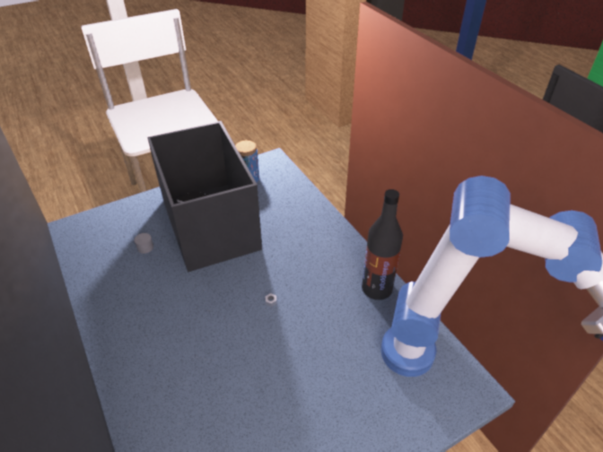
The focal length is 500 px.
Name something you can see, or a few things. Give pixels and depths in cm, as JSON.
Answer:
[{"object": "bottle", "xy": [383, 250], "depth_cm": 107.4}, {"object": "cylinder", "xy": [144, 243], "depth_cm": 128.7}]

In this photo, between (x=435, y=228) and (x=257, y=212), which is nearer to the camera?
(x=257, y=212)

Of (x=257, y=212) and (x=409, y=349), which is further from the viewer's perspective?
(x=257, y=212)

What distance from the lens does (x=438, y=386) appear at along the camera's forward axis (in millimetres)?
1030

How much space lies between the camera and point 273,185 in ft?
4.949

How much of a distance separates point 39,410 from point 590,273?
2.780 ft

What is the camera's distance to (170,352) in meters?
1.091

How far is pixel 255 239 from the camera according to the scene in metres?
1.279

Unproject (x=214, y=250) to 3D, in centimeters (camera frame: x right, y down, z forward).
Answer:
(-21.6, 6.2, 124.7)

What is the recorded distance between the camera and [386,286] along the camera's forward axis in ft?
3.805

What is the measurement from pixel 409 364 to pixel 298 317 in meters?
0.276

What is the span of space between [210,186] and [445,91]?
0.713 m

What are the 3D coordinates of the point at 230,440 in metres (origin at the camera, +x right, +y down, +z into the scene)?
(-0.136, 0.410, 0.952)

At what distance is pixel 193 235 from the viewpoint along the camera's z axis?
118.6 centimetres

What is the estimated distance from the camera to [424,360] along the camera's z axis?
1.035m

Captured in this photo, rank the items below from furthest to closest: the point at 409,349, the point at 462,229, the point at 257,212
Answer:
1. the point at 257,212
2. the point at 409,349
3. the point at 462,229

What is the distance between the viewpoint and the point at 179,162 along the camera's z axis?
4.554ft

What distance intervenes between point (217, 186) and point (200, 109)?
1.006 metres
